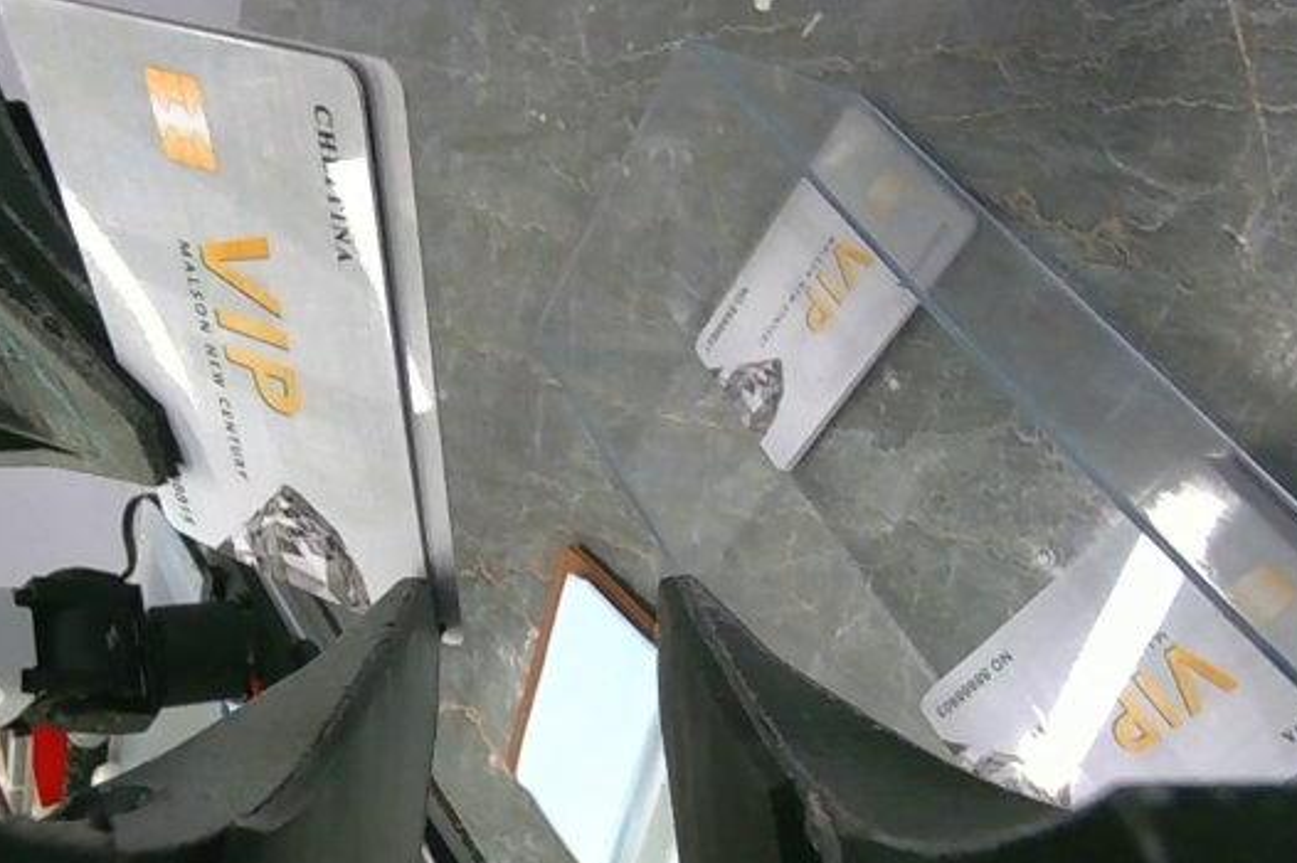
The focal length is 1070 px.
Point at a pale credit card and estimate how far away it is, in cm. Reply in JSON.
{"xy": [812, 309], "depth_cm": 29.9}
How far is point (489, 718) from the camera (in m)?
0.450
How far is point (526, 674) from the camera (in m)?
0.428
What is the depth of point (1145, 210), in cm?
22.6
